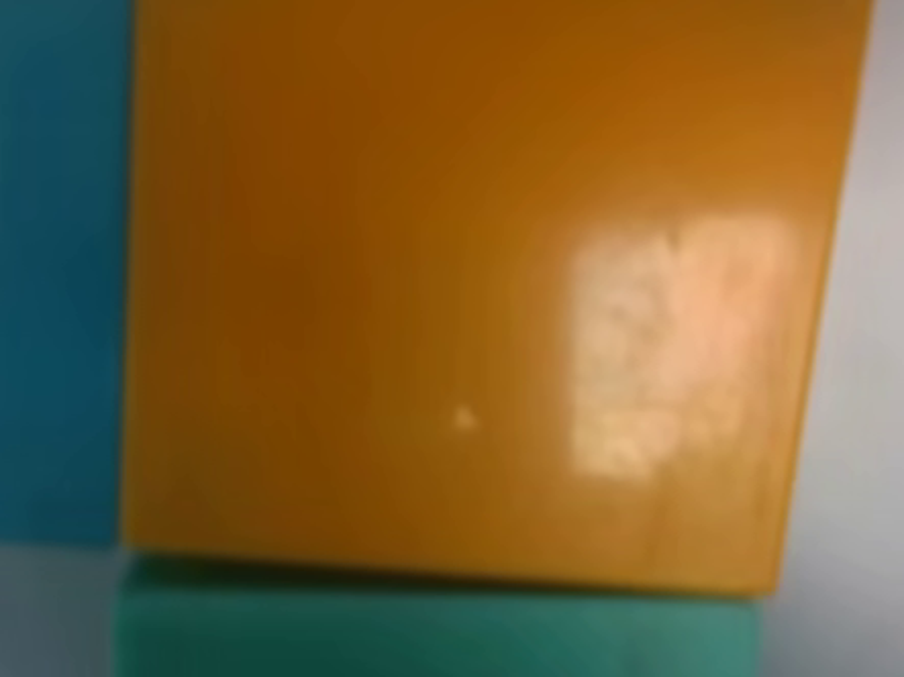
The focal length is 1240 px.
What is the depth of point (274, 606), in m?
0.076
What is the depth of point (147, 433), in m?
0.073
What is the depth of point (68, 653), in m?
0.113
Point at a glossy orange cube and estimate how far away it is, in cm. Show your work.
Location: (482, 223)
Endpoints: (131, 251), (822, 277)
Apparent size = sqrt((822 - 131)^2 + (277 - 251)^2) = 691 px
Actual size: about 4.0 cm
Depth = focal length * actual size / apparent size = 1240 * 4.0 / 691 = 7.2 cm
